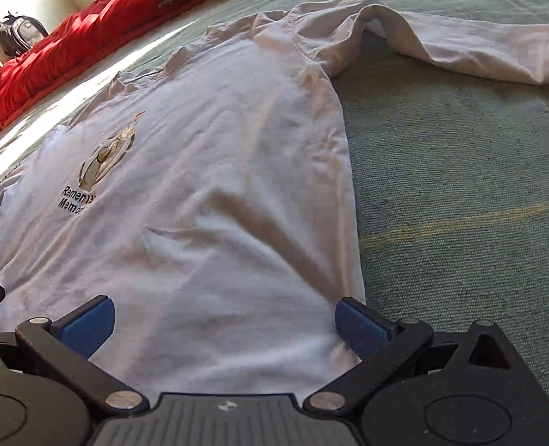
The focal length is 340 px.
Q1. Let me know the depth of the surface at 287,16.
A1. 33.6 centimeters

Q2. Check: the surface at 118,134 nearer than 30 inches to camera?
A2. yes

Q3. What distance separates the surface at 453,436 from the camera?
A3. 4.5 centimeters

